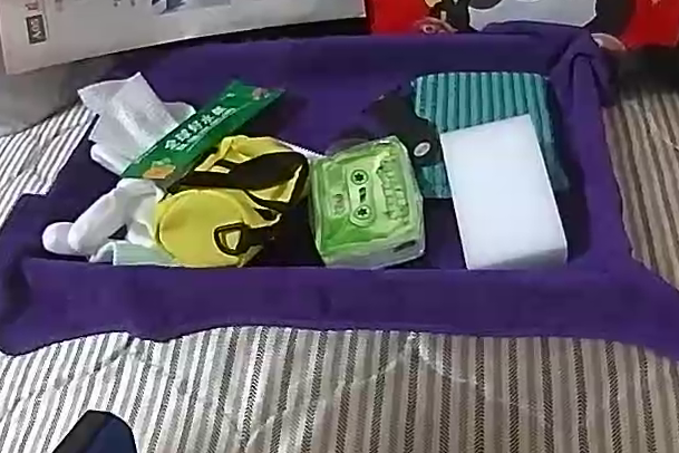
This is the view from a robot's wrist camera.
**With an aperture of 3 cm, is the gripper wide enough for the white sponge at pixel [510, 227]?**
No.

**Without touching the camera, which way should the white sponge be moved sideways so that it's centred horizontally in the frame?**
Left.

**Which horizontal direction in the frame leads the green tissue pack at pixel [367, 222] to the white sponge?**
Right.

